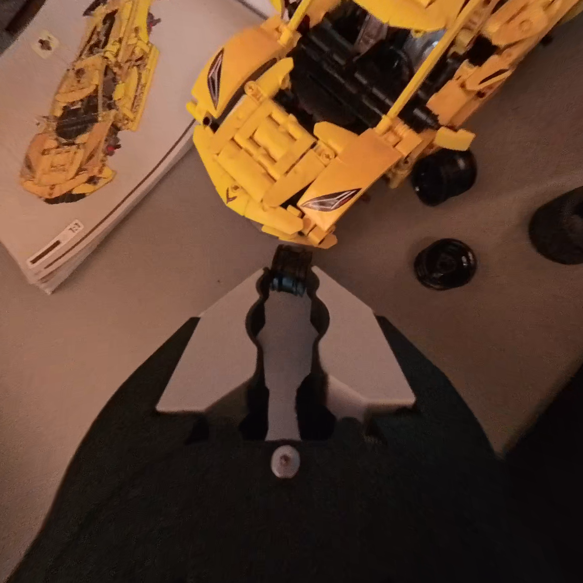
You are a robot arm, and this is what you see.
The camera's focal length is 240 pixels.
Of the two, the point at <321, 228> and the point at <370, 458>, which one is farther back?
the point at <321, 228>
Of the two, the point at <227, 500> and the point at <74, 240>, which one is farther back?
the point at <74, 240>
Of the two, the point at <235, 298> and the point at <461, 577>, which one is farther back?
the point at <235, 298>
